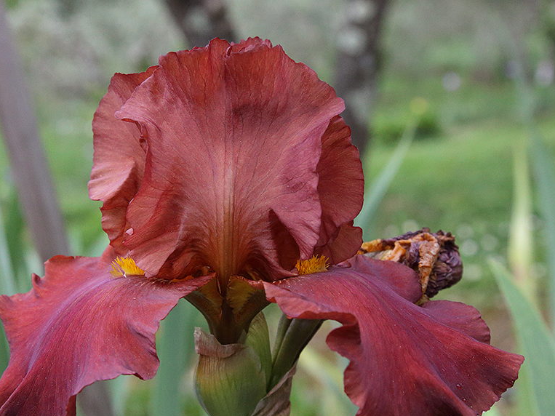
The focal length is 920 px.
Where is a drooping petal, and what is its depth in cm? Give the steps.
Position in the image: (401, 348)
Edge pixels: (290, 278), (489, 406)
Apparent span = √((489 - 290)² + (406 - 278)²) = 237 px
Real span ≈ 5.6 cm
Depth = focal length · real span / apparent span = 920 · 5.6 / 237 = 21.7 cm
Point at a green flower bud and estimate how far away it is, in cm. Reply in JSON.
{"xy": [228, 383], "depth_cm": 23.3}
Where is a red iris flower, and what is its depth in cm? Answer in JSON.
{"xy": [234, 249], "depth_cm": 23.6}
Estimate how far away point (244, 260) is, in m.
0.24
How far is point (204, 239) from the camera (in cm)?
23.5
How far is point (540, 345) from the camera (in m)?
0.30
